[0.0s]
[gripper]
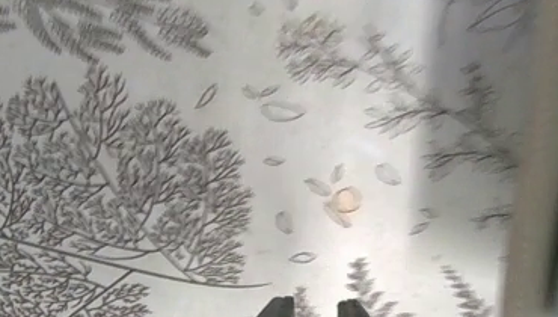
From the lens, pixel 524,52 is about 18.8cm away.
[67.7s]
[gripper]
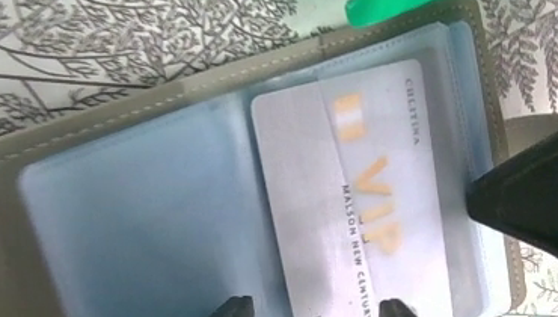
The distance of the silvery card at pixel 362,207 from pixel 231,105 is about 4.6cm.
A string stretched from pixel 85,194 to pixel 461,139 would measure 11.2cm.
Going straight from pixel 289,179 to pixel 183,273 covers 3.6cm.
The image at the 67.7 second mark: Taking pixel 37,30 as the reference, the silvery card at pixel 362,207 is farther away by 3.6cm.
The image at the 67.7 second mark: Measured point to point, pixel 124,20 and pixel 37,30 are 1.8cm apart.
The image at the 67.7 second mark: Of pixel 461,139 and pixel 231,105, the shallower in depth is pixel 231,105.
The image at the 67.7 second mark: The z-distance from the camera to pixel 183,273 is 15.3cm.
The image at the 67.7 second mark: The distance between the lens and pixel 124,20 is 14.8cm.
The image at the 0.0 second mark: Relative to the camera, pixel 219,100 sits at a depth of 18.2cm.
